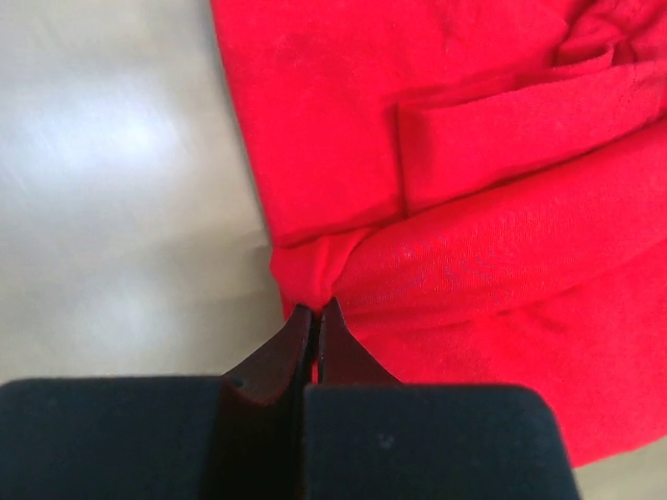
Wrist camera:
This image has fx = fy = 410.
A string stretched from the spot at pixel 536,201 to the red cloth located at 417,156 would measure five centimetres.
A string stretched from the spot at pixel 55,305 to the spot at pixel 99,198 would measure four centimetres.
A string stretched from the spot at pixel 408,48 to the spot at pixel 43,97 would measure eleven centimetres.
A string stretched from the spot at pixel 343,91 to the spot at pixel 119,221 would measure nine centimetres.
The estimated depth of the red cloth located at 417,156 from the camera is fourteen centimetres.
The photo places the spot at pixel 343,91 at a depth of fourteen centimetres.
